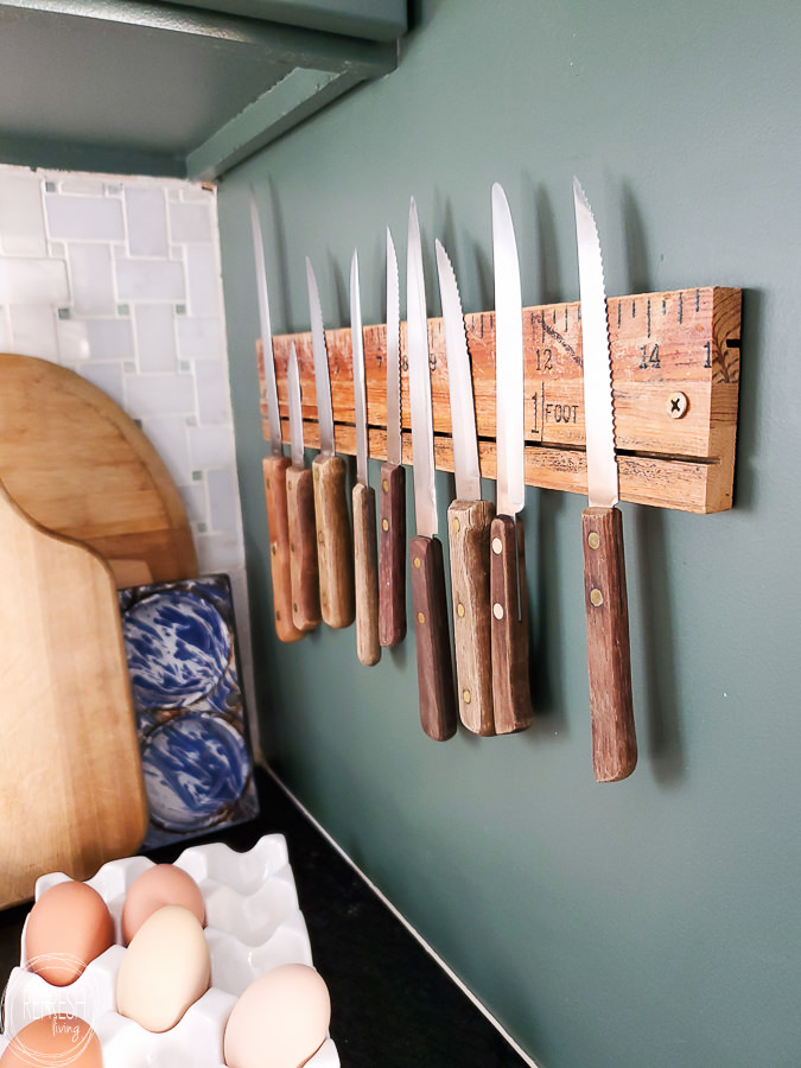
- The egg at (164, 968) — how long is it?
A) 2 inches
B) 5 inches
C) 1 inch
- A)
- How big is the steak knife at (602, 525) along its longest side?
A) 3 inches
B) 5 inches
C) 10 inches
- C)
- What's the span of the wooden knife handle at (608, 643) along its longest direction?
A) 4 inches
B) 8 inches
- A)
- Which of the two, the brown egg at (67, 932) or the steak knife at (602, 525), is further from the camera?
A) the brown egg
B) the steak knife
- A)
